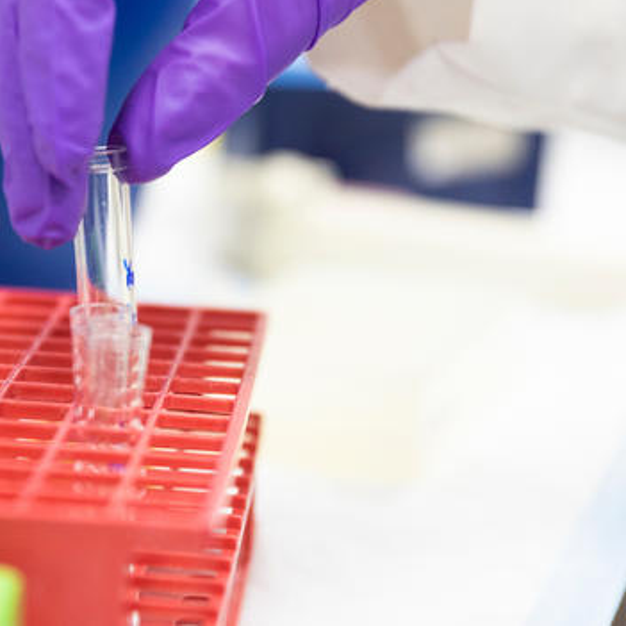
(1) What's the range from the camera to the test tube at (106,234) (millimetres)?
Solution: 426
(2) Determine the physical width of the test tube at (106,234). Measure in millimetres.
Solution: 13
